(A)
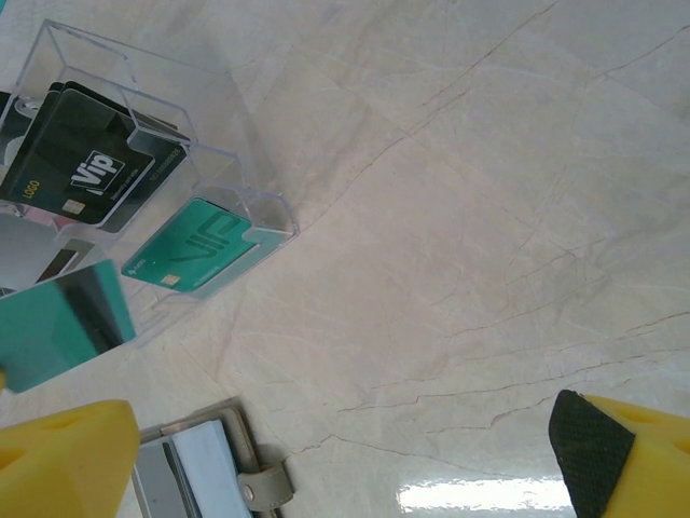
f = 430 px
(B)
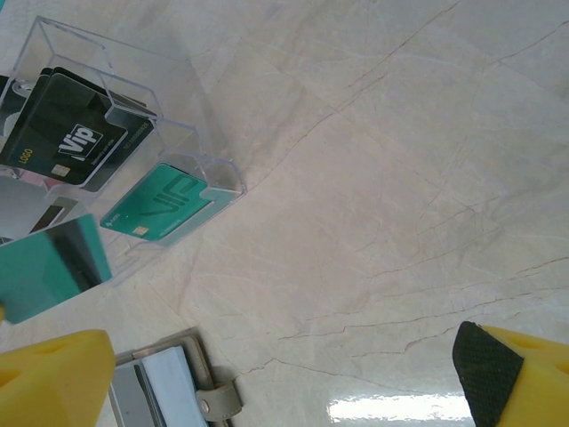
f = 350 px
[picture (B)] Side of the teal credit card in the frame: left.
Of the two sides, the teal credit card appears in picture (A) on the left.
